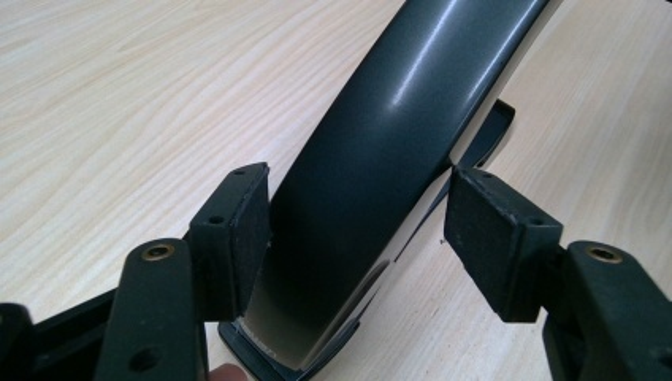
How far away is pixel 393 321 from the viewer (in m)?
0.178

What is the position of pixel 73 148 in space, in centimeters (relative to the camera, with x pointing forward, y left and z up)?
(21.3, 16.4, 2.6)

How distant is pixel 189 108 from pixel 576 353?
24.2 centimetres

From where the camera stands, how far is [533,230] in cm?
7.1

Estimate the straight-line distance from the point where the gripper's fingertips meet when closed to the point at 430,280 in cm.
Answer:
10.1

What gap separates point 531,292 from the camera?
76 millimetres

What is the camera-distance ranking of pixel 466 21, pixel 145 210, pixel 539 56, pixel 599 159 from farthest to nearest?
pixel 539 56, pixel 599 159, pixel 145 210, pixel 466 21

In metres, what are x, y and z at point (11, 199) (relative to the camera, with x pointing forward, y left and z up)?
(0.194, 0.184, -0.005)

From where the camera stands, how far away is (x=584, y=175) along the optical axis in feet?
0.770

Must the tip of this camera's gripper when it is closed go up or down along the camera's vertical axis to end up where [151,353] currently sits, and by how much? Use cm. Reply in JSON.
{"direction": "down", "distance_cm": 2.2}

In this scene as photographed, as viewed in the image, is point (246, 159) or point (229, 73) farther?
point (229, 73)

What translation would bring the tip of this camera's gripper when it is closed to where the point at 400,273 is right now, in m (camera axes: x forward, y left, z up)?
(0.079, -0.026, -0.044)

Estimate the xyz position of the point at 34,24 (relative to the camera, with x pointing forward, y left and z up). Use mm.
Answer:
(264, 233, 128)

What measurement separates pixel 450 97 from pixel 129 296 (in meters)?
0.081

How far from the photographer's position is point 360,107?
8.7cm

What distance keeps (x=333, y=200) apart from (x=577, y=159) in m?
0.231

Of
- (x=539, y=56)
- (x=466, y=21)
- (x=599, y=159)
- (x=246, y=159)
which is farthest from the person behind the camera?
(x=539, y=56)

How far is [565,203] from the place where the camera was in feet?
0.729

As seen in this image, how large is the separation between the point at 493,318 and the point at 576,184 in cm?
11.6

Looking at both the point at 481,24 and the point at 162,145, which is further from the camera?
the point at 162,145

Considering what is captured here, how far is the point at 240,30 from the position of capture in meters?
0.280

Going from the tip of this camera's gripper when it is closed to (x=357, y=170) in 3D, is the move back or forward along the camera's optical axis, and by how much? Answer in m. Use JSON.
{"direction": "back", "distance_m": 0.025}

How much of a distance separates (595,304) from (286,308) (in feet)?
0.244

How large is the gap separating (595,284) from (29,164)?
27.4cm

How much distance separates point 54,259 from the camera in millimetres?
179

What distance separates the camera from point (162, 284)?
0.201ft

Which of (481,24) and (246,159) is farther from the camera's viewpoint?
(246,159)
